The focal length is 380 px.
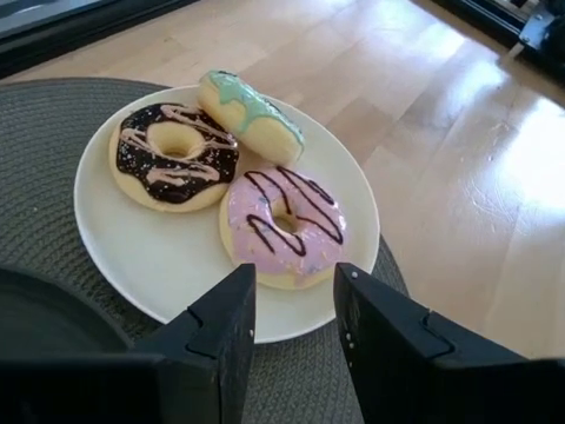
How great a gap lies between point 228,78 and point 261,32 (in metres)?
0.20

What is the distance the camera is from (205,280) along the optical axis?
218mm

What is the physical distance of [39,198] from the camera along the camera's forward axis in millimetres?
220

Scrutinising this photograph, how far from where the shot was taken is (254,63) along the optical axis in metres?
0.37

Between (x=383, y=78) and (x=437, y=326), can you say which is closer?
(x=437, y=326)

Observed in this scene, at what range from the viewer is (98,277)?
20.5cm

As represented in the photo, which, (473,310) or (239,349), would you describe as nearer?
(239,349)

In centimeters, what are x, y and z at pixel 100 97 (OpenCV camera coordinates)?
(-13.7, -8.7, 27.9)

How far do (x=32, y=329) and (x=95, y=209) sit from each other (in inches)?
2.74

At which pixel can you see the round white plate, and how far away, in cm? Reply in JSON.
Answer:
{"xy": [146, 265], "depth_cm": 20.9}

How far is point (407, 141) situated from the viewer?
0.37 metres

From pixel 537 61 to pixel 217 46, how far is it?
0.46 metres

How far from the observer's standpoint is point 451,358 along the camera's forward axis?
5.8 cm

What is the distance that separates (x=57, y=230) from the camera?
0.696 feet

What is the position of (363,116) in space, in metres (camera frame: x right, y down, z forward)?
(0.077, -0.092, 0.372)

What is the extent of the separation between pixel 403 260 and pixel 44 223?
0.787 feet

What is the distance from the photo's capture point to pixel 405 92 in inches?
16.52

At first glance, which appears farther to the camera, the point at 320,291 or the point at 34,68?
the point at 34,68

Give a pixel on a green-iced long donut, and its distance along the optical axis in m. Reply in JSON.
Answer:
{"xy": [252, 117], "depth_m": 0.223}

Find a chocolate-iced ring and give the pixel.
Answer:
(172,154)
